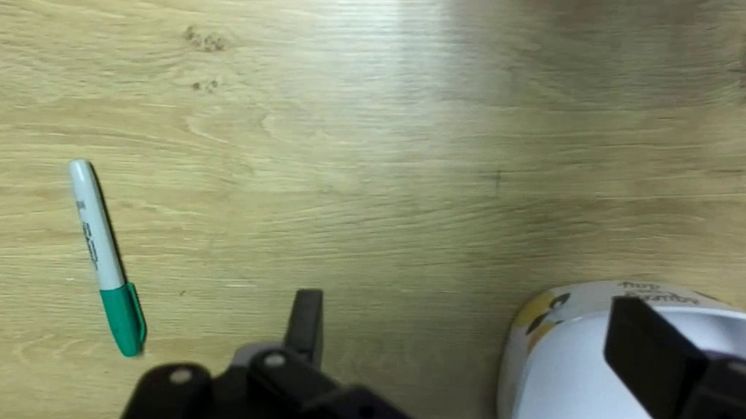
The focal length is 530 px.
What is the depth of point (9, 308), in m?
0.38
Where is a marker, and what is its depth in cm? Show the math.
Pixel: (119, 293)
Opposite edges: (79, 159), (135, 354)
Span in pixels = sqrt((135 - 79)^2 + (354 - 159)^2) = 203 px
Real span ≈ 13.6 cm
Depth = focal length * real span / span in pixels = 530 * 13.6 / 203 = 35.5 cm
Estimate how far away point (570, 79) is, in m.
0.33
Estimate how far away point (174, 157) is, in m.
0.35
